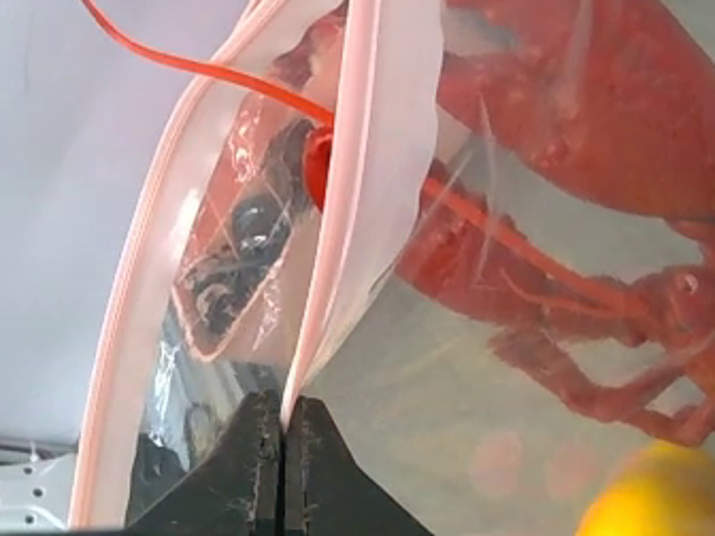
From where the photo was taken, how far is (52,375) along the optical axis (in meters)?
0.863

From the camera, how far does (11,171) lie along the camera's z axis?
0.711m

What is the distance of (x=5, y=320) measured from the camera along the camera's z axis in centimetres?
79.6

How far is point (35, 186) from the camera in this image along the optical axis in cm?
72.8

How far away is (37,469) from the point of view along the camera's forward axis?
53.2 cm
